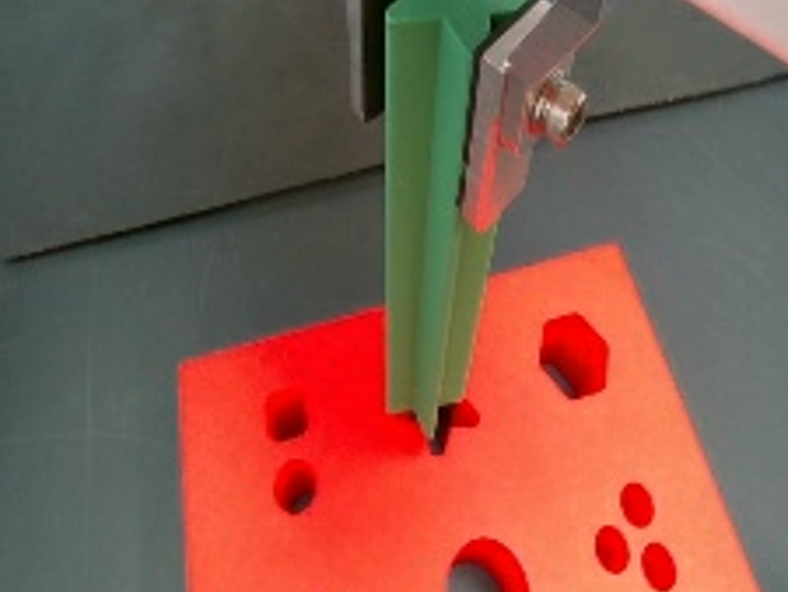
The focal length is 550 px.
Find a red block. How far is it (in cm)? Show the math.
Pixel: (583, 485)
Edge pixels: (183, 471), (709, 471)
Apparent size = 709 - 183 = 526 px
Actual size: about 23.5 cm
Distance from the camera = focal length * actual size / apparent size = 550 * 23.5 / 526 = 24.6 cm
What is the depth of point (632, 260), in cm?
34.9
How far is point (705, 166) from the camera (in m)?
0.383
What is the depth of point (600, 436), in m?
0.252
